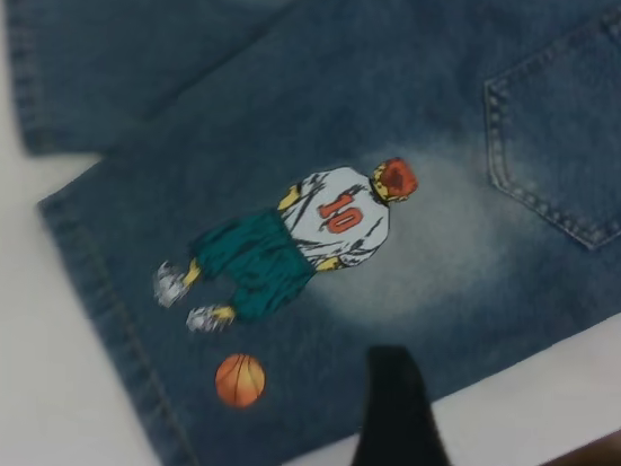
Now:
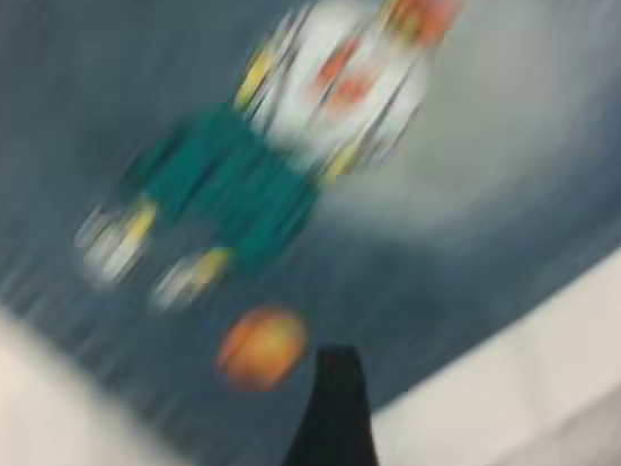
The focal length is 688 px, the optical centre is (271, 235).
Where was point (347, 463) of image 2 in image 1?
on the gripper
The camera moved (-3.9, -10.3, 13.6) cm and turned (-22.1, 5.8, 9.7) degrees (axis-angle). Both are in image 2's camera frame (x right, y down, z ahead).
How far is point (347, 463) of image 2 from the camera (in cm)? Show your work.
Same point in image 1: it moves with the camera, so can't triangulate
Depth by eye ~ 8.8 cm
